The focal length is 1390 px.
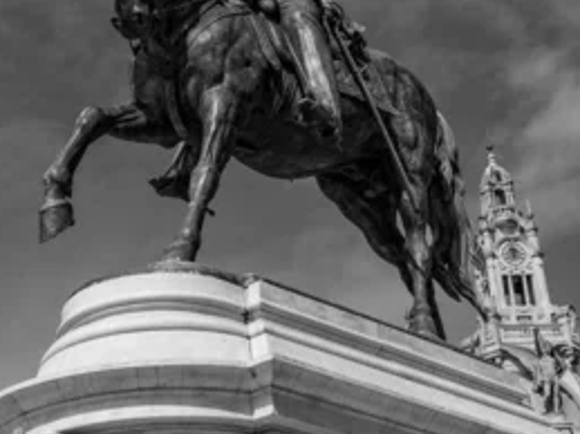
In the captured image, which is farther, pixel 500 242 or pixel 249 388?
pixel 500 242

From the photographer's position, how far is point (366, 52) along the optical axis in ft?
37.8

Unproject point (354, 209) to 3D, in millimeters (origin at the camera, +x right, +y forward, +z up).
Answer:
(554, 11866, 69)

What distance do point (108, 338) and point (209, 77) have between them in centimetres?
225

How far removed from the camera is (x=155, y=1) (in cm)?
970

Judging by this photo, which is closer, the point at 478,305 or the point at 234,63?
the point at 234,63

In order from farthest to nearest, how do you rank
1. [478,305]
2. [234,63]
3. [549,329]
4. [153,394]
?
1. [549,329]
2. [478,305]
3. [234,63]
4. [153,394]

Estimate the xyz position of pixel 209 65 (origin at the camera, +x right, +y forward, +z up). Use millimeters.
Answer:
(-572, 9789, 1073)

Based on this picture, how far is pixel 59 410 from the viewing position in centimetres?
825

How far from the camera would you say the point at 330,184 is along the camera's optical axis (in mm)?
11837

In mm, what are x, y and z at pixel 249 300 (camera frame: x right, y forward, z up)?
(-261, 8974, -540)

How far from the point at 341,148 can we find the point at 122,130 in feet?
5.71

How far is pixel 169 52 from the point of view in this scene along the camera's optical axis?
996 cm

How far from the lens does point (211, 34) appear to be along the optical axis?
986 cm

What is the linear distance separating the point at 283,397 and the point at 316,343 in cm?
94

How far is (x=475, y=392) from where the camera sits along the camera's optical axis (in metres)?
10.3

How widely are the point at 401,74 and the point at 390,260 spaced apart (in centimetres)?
160

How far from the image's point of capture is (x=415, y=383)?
976 cm

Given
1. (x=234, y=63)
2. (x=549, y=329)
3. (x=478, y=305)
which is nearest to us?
(x=234, y=63)

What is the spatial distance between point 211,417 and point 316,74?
326 cm

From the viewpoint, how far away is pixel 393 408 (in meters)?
8.90

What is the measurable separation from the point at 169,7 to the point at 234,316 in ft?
7.99
